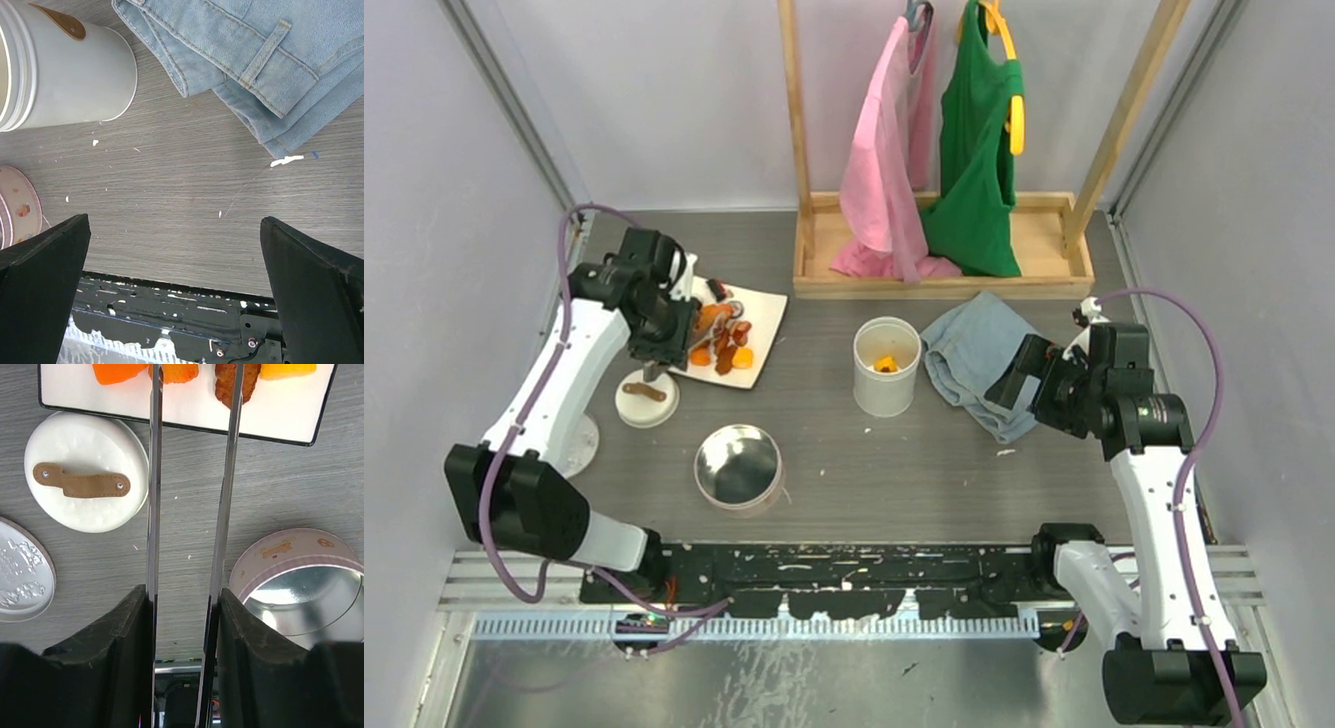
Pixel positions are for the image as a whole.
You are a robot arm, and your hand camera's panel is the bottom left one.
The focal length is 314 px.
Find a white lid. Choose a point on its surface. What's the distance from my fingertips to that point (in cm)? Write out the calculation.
Where the fingertips would meet: at (179, 592), depth ≈ 14.9 cm
White lid: at (86, 482), depth ≈ 25.1 cm
Forward = object depth - fingertip depth = 25.1 - 14.9 = 10.2 cm
Right of the fingertips ≈ -7.7 cm
Down from the fingertips ≈ -7.7 cm
Straight-line distance = √(forward² + right² + down²) = √(10.2² + (-7.7)² + (-7.7)²) = 14.9 cm
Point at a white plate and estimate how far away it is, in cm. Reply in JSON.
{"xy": [280, 412], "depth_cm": 23.3}
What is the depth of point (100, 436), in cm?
24.7
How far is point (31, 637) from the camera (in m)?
0.40
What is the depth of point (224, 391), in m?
0.23
